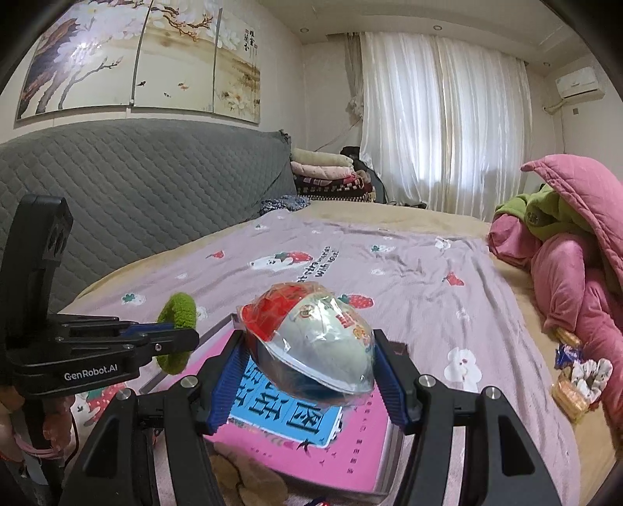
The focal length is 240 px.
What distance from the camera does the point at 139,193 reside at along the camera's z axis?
684 millimetres

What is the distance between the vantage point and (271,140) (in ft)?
5.220

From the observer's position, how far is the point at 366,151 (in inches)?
93.62

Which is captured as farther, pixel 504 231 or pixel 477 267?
pixel 504 231

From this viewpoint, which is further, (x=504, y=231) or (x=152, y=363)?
(x=504, y=231)

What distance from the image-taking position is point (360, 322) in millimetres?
100

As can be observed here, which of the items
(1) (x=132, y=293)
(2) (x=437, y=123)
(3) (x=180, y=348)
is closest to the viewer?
(3) (x=180, y=348)

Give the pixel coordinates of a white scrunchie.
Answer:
(575,377)

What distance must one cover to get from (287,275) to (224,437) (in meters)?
0.426

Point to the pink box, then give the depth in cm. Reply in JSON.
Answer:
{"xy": [308, 460], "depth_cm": 18.5}

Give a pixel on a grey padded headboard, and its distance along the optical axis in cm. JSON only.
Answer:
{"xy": [147, 183], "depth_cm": 71.2}

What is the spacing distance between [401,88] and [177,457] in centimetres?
303.0

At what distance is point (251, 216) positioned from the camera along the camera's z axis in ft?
4.438

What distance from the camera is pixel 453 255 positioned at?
666mm

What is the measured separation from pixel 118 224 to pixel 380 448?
2.988ft

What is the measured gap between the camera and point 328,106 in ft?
7.738

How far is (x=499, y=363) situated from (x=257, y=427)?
0.367 metres

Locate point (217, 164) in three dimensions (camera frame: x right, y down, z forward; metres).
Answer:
(-0.471, -0.556, 1.076)

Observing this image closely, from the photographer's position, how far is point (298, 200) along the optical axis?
158.2 cm

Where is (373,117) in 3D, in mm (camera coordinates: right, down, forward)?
(716, -1730, 2197)
